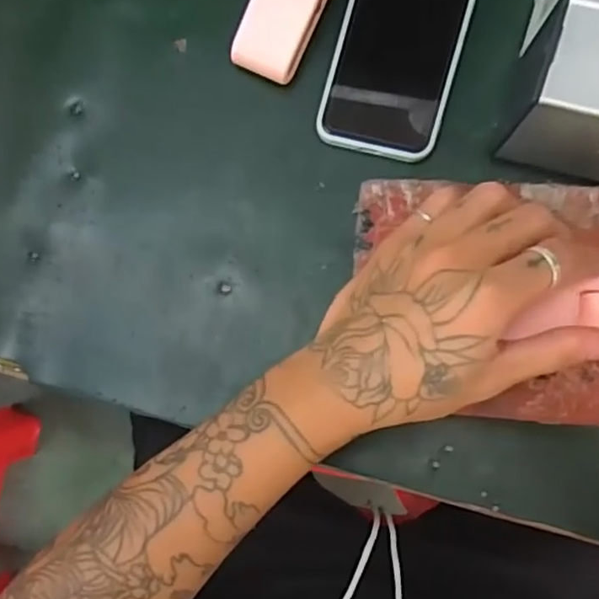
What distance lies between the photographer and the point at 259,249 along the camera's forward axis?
405 mm

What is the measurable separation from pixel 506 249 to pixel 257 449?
0.15 m

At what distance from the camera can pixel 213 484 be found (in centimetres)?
30.9

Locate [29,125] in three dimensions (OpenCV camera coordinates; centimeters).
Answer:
(-18.4, -11.7, 41.8)

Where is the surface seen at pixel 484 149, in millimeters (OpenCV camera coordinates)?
(113, -91, 412)

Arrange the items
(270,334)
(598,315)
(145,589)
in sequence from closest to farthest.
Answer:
(145,589) → (598,315) → (270,334)

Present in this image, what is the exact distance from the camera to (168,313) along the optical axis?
407 mm

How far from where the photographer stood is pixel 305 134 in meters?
0.41

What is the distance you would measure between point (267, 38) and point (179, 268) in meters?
0.15

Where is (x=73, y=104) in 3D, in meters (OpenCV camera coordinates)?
(-0.153, -0.130, 0.420)

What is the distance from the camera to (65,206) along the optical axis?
417 mm

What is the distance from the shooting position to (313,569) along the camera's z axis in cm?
52.5

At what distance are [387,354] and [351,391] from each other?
0.03 meters

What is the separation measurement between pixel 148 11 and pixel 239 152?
11.2 centimetres

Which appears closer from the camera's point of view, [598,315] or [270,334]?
[598,315]

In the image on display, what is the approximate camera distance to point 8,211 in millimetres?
416

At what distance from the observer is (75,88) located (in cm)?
42.0

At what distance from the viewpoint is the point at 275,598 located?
0.51m

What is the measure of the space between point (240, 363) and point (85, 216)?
0.15 metres

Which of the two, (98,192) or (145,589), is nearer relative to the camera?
(145,589)

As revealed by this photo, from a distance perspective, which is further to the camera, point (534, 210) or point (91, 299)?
point (91, 299)

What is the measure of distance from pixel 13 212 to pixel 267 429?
24.4 centimetres

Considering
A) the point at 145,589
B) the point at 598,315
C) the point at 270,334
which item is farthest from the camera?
the point at 270,334
